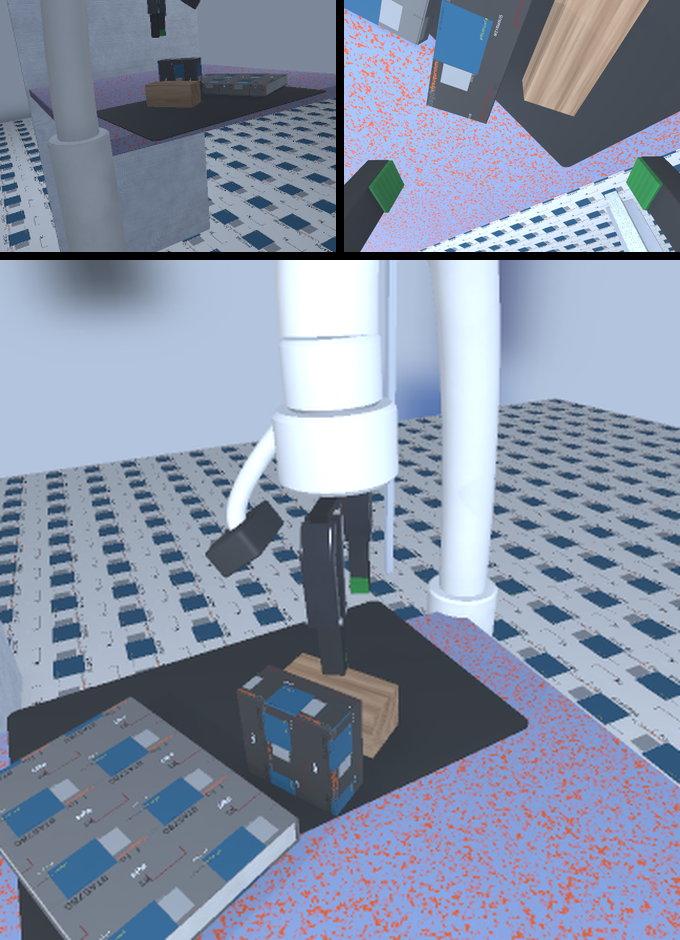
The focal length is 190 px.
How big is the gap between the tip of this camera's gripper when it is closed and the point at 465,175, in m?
0.244

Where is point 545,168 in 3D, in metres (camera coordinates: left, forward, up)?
(-0.053, 0.300, -0.066)

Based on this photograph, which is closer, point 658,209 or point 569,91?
point 658,209

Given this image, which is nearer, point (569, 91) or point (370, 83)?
point (569, 91)

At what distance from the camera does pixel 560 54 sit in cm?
15.2

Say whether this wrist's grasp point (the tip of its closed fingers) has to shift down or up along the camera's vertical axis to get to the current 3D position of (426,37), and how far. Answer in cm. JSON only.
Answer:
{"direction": "up", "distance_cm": 10.6}

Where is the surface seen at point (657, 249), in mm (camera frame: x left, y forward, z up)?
(-1119, 1477, -950)

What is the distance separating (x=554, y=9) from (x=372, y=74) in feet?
0.663

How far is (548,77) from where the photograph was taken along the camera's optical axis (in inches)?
6.41

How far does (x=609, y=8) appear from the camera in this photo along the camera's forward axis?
0.134 metres

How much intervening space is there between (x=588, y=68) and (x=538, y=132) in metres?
0.118

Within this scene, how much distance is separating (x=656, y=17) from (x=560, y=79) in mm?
112

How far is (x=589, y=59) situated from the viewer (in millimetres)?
154

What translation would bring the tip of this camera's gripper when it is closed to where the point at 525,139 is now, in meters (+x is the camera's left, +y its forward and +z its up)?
(-0.017, 0.180, 0.002)

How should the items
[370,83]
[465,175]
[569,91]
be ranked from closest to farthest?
[569,91]
[370,83]
[465,175]

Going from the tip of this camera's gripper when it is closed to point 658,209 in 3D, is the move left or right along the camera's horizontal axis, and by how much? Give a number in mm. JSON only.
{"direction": "right", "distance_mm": 54}

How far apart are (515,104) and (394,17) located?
0.140m

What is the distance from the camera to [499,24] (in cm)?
10.1

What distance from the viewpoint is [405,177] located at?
0.314 meters

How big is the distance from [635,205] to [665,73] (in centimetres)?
199.5

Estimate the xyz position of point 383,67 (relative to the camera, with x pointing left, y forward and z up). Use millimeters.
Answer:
(139, 209, 64)

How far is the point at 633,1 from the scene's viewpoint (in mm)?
131

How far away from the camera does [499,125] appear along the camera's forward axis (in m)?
0.253

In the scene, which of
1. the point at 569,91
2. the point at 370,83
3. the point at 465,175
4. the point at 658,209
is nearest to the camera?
the point at 658,209

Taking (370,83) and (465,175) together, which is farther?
(465,175)

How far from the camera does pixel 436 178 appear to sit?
315mm

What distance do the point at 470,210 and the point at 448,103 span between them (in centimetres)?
30.1
